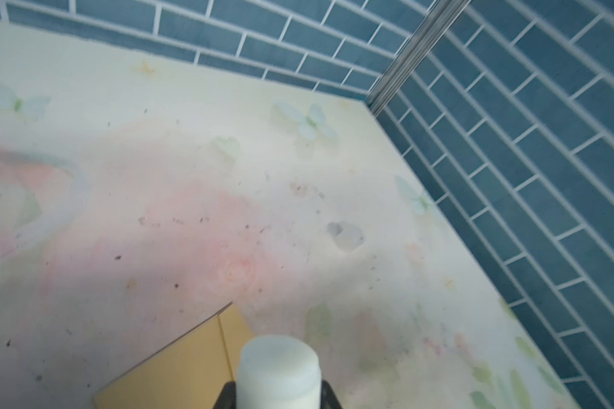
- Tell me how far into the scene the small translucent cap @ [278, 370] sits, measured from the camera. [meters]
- 0.070m or so.
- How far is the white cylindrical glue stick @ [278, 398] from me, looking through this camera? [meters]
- Somewhere near 0.067m.
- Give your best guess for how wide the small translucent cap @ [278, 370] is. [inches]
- Somewhere near 0.8in.
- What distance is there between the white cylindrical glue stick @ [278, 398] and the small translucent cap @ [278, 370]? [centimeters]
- Just about 0.6cm.
